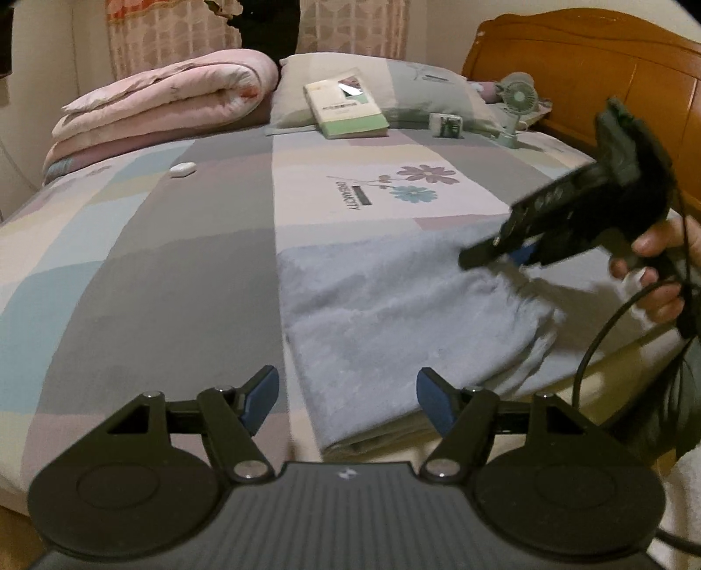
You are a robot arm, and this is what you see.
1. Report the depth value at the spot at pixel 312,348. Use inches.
9 in
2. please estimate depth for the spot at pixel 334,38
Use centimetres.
190 cm
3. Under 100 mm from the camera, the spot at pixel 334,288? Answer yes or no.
no
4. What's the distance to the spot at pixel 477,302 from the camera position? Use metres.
0.24 m
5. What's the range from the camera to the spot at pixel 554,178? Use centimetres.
58 cm
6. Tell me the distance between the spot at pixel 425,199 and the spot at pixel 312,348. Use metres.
0.32 m
